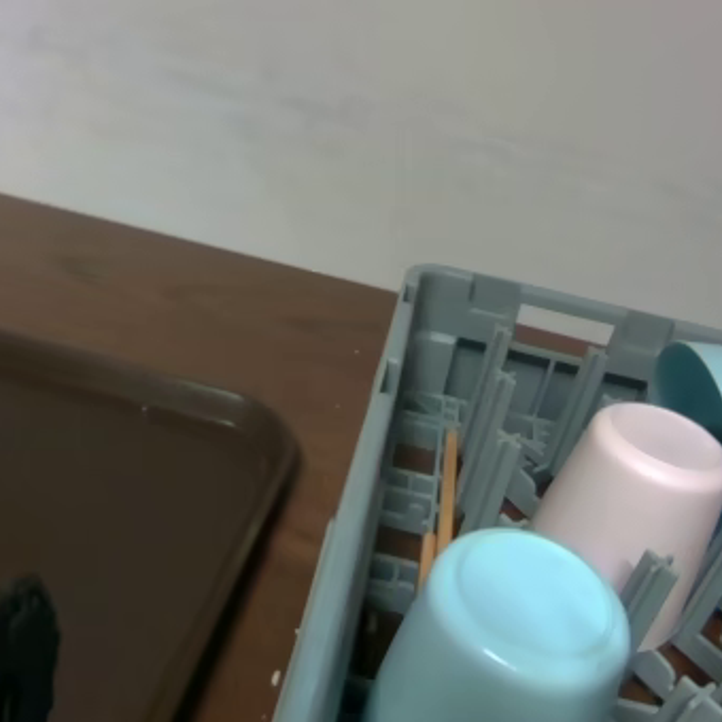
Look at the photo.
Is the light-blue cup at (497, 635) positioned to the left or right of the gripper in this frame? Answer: With the gripper as reference, the light-blue cup at (497, 635) sits to the right.
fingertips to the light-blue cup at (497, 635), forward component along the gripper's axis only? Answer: The fingertips would draw even with the light-blue cup at (497, 635) after a forward move of 60 mm.
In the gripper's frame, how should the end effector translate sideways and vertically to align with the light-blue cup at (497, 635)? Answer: The in-plane displacement from the gripper axis to the light-blue cup at (497, 635) amounts to 31 mm to the right and 60 mm down.
